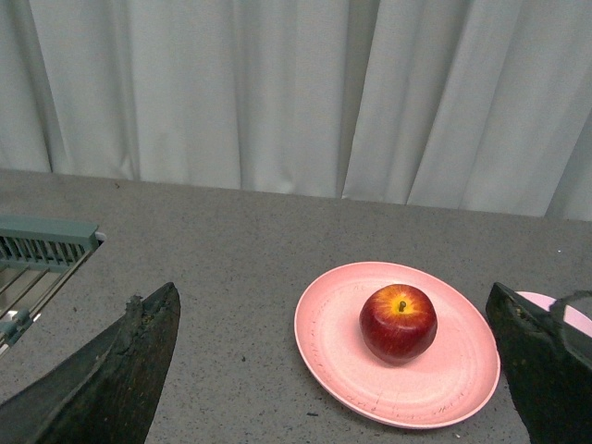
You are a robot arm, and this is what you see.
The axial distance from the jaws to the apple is 20.3 centimeters.
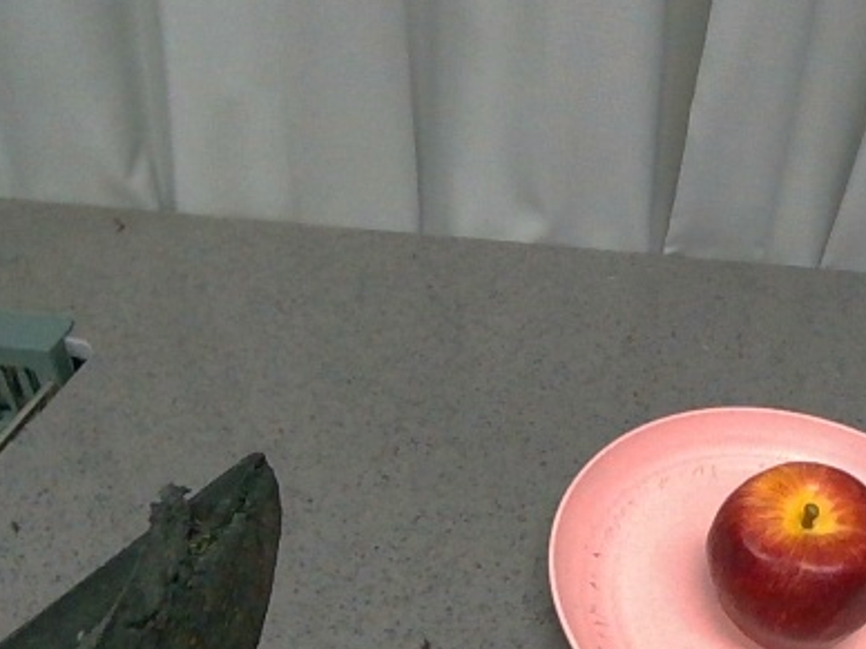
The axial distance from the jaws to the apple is 20.0 centimeters.
